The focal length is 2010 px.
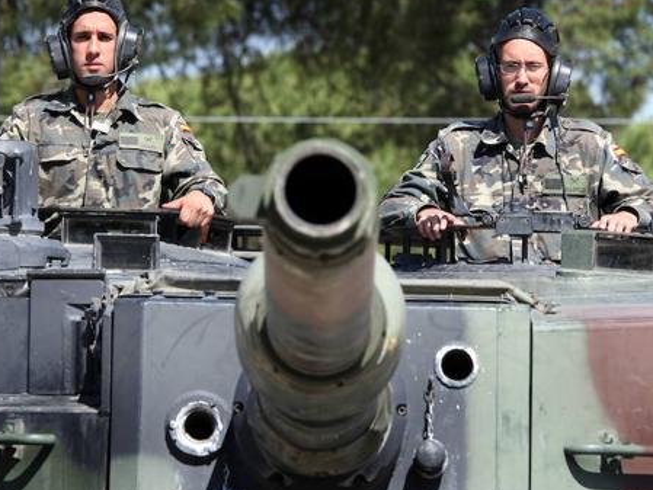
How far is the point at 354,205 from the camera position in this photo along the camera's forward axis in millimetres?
4978

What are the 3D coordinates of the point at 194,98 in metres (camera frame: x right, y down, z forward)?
(-1.43, -1.59, 21.70)

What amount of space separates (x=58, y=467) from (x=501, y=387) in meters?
1.53

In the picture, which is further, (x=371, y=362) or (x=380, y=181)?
(x=380, y=181)

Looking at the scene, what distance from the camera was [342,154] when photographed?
495cm

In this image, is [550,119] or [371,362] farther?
[550,119]

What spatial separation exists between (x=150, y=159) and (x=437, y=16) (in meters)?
11.3

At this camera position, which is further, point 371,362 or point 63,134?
point 63,134

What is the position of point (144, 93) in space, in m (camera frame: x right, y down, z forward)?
(-1.98, -1.65, 21.83)

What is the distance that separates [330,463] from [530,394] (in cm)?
87

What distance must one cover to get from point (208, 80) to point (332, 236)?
16.4 metres

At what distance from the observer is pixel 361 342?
5.45 meters

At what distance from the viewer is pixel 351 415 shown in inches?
234

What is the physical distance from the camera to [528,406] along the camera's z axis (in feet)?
22.4

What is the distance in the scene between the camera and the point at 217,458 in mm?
6730

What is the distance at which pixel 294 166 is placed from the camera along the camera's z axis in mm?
4976

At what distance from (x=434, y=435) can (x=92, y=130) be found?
11.8 feet

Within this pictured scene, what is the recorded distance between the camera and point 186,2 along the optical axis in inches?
793

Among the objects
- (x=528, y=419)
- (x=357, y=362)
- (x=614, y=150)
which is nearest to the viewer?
(x=357, y=362)

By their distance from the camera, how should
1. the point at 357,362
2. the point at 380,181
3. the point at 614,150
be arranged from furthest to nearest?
the point at 380,181 → the point at 614,150 → the point at 357,362

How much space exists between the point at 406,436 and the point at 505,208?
249 cm

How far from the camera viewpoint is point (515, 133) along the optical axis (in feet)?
31.5

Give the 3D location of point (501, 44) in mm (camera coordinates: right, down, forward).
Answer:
(833, -958, 9592)
